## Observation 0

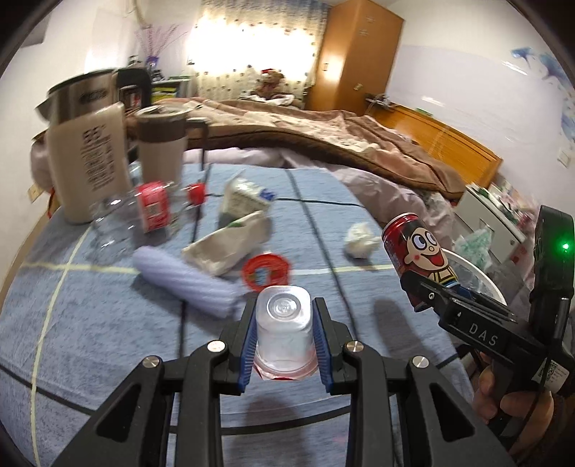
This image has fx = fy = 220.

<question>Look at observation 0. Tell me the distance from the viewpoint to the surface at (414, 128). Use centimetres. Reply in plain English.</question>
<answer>The camera depth at the surface at (414, 128) is 136.4 centimetres.</answer>
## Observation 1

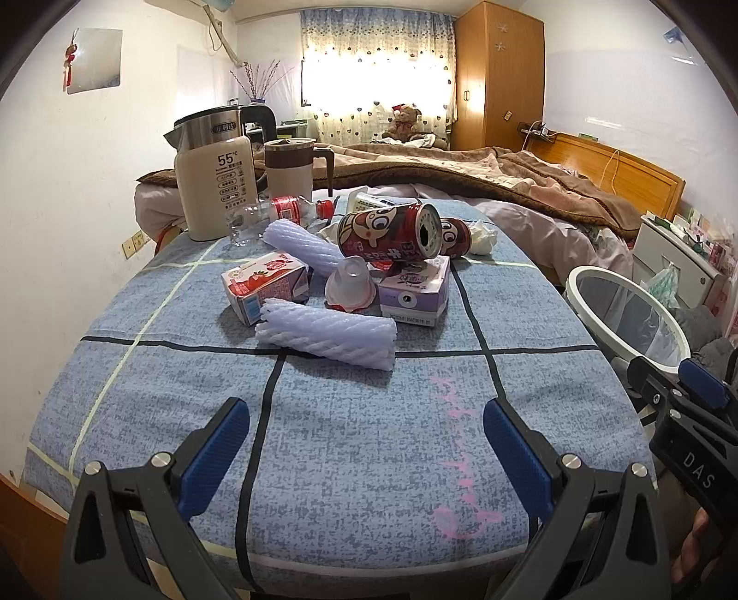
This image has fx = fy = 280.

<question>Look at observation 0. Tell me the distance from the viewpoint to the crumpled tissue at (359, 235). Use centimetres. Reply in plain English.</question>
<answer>Measured from the camera, the crumpled tissue at (359, 235) is 26.5 centimetres away.</answer>
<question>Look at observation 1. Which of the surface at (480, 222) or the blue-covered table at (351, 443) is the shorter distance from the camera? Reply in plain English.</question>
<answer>Looking at the surface at (480, 222) and the blue-covered table at (351, 443), the camera sits closer to the blue-covered table at (351, 443).</answer>
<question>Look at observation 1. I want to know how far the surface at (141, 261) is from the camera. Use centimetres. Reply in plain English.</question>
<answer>The distance between the lens and the surface at (141, 261) is 115.3 centimetres.</answer>
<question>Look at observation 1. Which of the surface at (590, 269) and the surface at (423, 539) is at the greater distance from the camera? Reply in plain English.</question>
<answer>Of the surface at (590, 269) and the surface at (423, 539), the camera is farther from the surface at (590, 269).</answer>
